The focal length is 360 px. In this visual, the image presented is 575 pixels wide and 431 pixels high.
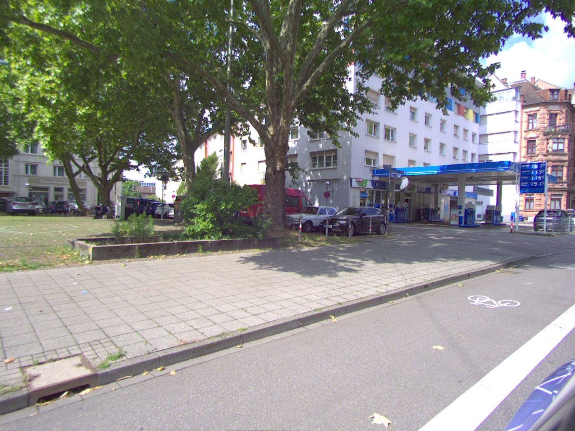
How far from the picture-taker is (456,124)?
48.3 metres

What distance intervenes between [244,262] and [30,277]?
14.1ft

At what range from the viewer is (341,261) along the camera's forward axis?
934cm

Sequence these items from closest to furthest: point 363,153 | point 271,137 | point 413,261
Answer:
point 413,261
point 271,137
point 363,153

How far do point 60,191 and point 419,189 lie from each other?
50.4m

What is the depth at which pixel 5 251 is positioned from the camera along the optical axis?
25.7 ft

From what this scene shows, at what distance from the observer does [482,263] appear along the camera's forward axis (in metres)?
10.4

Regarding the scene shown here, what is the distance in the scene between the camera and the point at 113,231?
9.02m

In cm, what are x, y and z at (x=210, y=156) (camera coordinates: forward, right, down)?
(4990, -1097, -810)

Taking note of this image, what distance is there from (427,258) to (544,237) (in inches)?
542

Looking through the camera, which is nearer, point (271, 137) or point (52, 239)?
point (52, 239)

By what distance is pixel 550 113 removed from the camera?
49749 mm

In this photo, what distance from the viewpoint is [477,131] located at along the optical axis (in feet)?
175

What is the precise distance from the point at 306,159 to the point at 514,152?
108ft

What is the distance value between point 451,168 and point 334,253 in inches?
899

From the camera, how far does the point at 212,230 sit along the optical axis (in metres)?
10.2

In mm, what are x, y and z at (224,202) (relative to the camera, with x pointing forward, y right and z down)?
(10240, -1846, -379)

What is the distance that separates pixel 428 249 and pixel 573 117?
53087 millimetres

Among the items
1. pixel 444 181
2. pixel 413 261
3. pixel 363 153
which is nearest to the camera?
pixel 413 261

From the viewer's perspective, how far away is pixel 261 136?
14.5 metres

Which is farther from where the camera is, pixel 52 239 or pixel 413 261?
pixel 52 239

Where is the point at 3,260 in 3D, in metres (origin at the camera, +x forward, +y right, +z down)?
(6.96, -5.85, 0.90)

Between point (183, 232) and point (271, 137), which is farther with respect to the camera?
point (271, 137)
